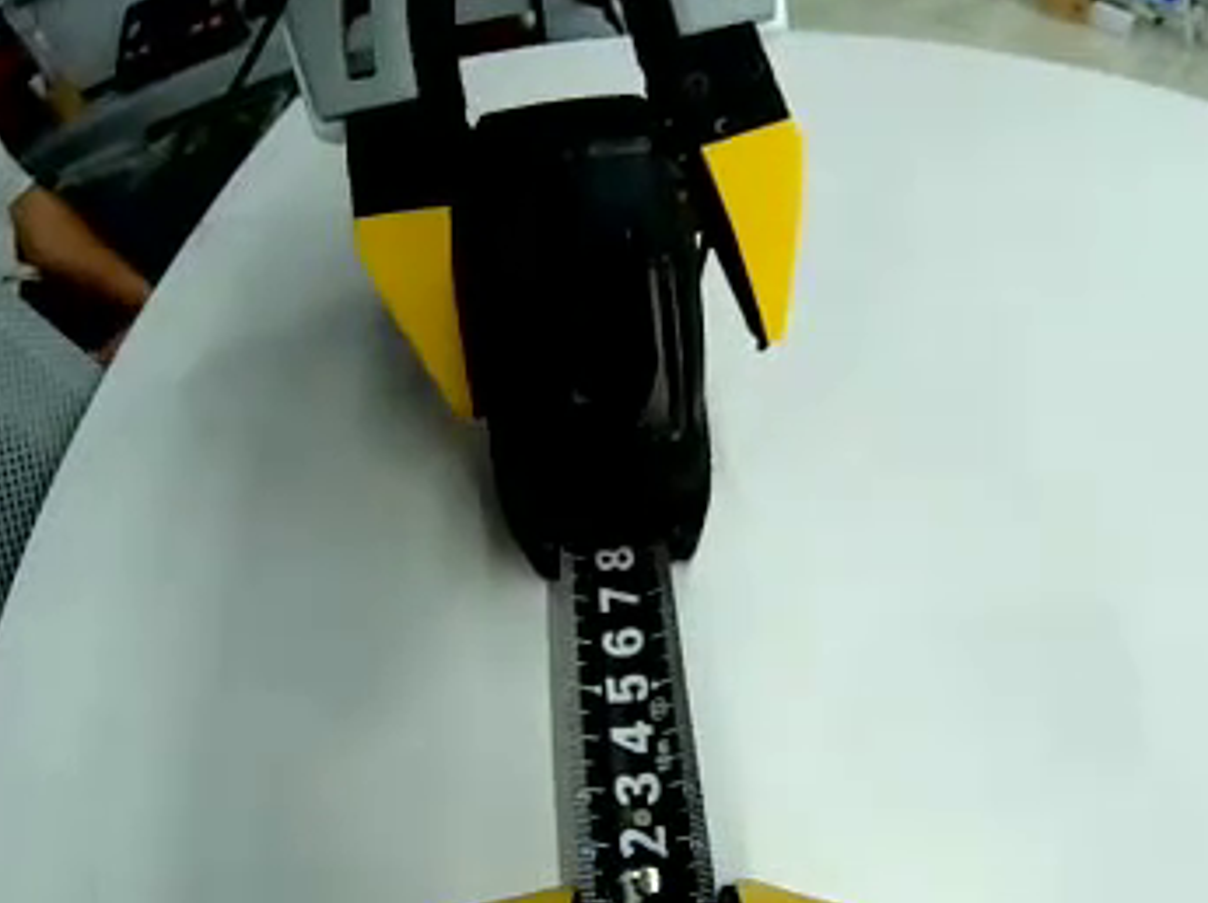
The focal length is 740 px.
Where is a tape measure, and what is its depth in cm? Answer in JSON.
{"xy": [642, 876], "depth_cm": 11.8}
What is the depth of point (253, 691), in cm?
15.3
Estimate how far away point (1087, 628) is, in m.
0.156
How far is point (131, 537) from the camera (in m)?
0.182
